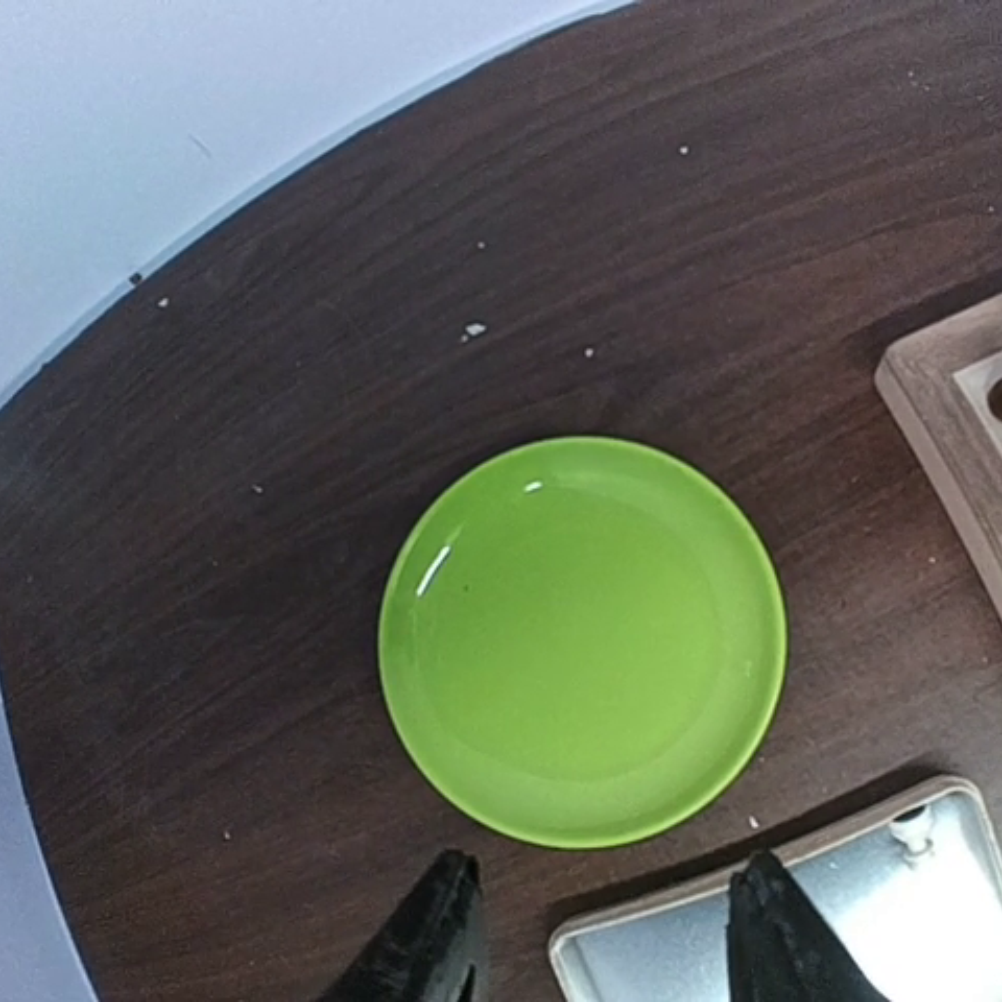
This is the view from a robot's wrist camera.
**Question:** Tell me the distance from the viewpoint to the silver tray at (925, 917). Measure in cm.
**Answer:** 21.5

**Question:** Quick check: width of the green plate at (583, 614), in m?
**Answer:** 0.151

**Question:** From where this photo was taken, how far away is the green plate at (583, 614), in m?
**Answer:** 0.263

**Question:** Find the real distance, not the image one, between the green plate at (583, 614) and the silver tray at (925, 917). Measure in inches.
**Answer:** 7.0

